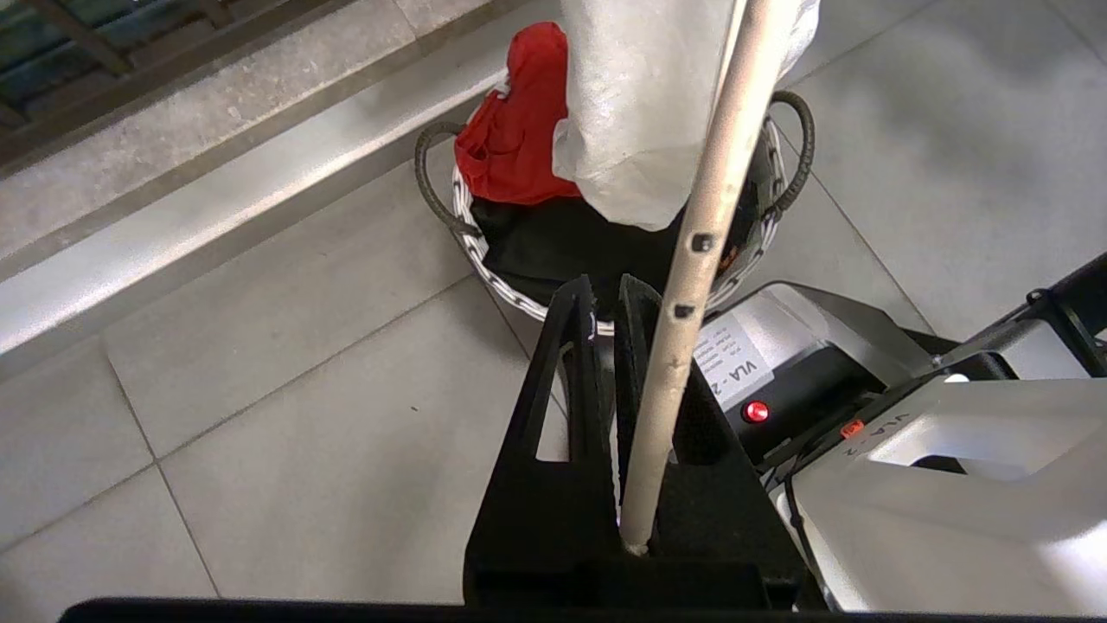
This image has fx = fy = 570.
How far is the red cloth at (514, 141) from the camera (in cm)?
63.2
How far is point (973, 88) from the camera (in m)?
1.029
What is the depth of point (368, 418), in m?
0.920
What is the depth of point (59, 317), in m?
0.862
